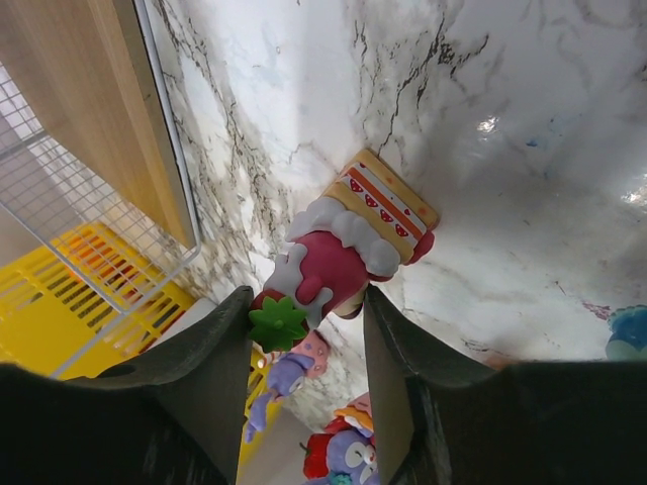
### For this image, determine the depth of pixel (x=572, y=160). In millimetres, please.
101

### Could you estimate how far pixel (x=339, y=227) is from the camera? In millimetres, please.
131

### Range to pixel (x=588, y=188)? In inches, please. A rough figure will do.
4

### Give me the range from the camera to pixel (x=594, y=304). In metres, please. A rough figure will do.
0.13

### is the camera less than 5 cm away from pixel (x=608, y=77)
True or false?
False.

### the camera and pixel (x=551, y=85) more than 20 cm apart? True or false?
False.

